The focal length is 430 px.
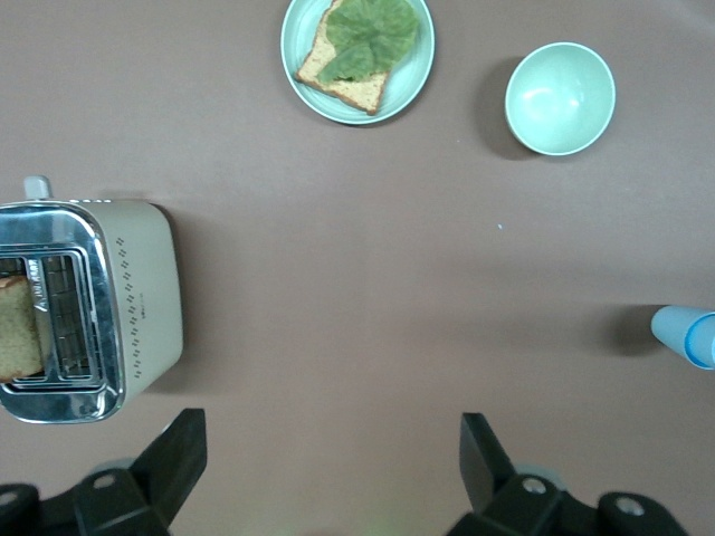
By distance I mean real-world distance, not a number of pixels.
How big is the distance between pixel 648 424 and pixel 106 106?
0.927 meters

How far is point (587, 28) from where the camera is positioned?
1.871 feet

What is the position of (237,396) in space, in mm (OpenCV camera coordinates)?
(-191, 192, 668)

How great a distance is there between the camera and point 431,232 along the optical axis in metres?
0.620

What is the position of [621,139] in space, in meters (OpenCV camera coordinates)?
(0.360, -0.185, 0.592)

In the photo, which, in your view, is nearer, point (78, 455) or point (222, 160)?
point (222, 160)

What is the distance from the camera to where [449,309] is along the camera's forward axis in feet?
2.092

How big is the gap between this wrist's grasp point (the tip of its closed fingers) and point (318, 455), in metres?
0.567

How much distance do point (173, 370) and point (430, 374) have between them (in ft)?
1.292

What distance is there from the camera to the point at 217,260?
2.079 feet

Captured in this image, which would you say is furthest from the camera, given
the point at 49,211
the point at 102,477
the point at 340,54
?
the point at 340,54

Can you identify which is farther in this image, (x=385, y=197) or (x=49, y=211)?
(x=385, y=197)

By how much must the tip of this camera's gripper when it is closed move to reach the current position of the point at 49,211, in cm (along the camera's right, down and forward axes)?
(-31.7, -12.7, 28.7)

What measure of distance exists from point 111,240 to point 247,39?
32.4 cm

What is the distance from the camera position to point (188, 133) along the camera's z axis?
1.983 feet

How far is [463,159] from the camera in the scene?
60.2 centimetres

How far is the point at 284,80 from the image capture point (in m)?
0.590

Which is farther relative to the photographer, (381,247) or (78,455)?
(78,455)

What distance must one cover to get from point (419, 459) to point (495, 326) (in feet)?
0.795

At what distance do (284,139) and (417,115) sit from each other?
0.187 metres

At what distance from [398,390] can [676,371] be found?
419 millimetres

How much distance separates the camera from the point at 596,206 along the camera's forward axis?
1.994 ft

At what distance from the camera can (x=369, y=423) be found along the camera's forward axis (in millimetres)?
671

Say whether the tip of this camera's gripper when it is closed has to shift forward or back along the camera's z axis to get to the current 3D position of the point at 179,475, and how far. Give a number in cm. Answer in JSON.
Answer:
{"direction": "back", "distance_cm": 3.4}

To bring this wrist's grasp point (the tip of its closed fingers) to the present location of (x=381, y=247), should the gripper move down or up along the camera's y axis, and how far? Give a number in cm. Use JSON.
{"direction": "up", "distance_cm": 9.9}

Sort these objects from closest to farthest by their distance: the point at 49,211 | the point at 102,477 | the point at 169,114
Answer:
1. the point at 102,477
2. the point at 49,211
3. the point at 169,114

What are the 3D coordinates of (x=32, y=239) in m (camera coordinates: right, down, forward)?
(-0.347, -0.035, 0.454)
